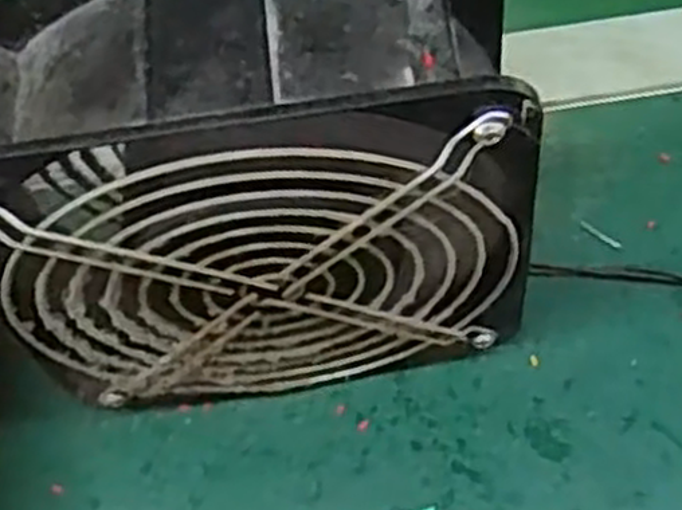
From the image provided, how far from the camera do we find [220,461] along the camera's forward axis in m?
0.346

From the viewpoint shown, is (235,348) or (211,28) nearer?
(211,28)

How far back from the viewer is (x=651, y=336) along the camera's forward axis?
1.144ft

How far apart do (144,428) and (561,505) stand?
142 mm

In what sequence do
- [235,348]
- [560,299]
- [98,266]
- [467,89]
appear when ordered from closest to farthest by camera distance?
[467,89]
[98,266]
[235,348]
[560,299]

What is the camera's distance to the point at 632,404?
338mm

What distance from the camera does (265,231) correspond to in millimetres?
260

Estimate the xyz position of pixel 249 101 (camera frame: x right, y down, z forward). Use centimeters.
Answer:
(-2.0, -3.4, 22.6)

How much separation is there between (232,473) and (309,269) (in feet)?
0.323

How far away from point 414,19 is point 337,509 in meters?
0.164

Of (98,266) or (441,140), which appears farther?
(98,266)

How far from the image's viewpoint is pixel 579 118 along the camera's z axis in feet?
1.298

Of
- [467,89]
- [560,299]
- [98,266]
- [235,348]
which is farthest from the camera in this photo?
[560,299]

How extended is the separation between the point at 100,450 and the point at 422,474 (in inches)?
4.29

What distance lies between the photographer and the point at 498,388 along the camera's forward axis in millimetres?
346

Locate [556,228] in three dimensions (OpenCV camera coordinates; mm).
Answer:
(80, -10, 371)

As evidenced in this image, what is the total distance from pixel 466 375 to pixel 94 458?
0.128 meters

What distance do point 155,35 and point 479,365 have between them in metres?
0.170

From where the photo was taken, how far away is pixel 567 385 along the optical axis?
0.344 m

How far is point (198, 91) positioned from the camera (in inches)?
8.94

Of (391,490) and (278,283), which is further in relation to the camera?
(391,490)

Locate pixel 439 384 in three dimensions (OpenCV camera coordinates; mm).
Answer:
(34, 44, 348)

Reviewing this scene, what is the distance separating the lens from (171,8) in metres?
0.242
